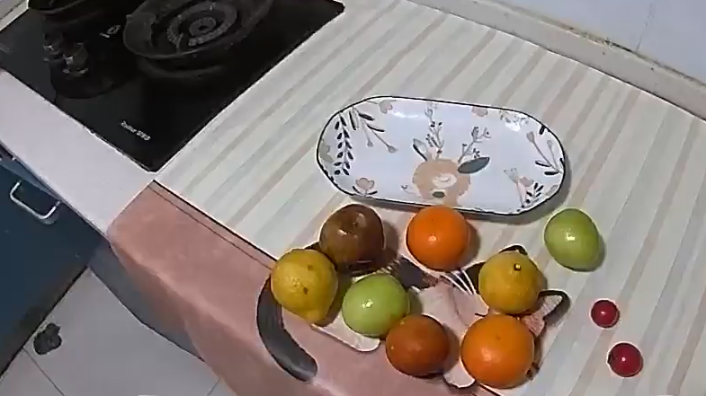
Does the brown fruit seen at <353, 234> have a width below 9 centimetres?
yes

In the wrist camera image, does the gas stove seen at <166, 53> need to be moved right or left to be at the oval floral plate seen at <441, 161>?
right

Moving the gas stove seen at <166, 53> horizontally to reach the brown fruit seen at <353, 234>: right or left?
right

